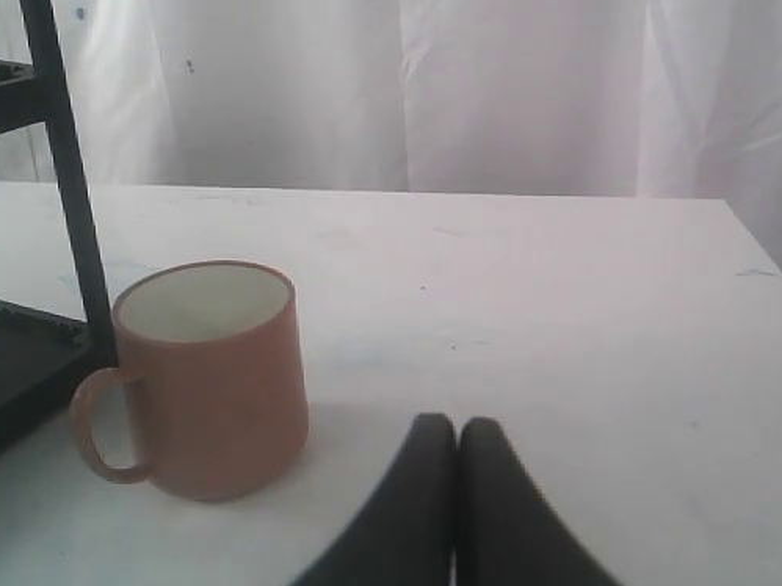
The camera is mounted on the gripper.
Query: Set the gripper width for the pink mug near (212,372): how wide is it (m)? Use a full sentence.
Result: From the image, the width of the pink mug near (212,372) is estimated at 0.097 m.
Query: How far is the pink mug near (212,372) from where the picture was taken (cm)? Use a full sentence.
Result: In this image, the depth of the pink mug near (212,372) is roughly 33.1 cm.
